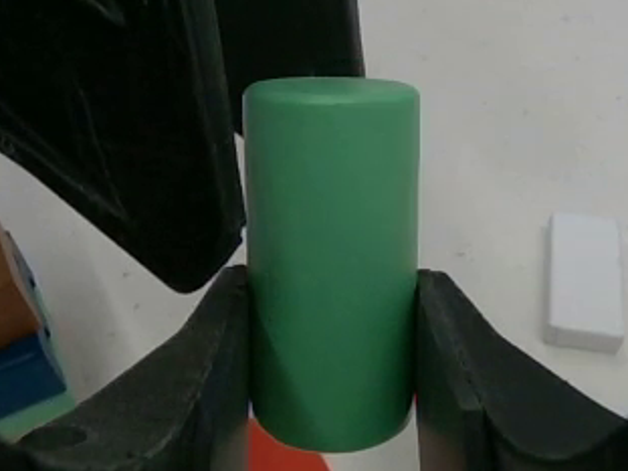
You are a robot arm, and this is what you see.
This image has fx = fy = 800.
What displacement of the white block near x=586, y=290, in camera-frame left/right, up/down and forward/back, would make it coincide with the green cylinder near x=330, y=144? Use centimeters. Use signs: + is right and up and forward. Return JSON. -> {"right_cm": -10.1, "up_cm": 5.3, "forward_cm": -21.3}
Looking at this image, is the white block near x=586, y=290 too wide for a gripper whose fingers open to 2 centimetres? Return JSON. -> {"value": true}
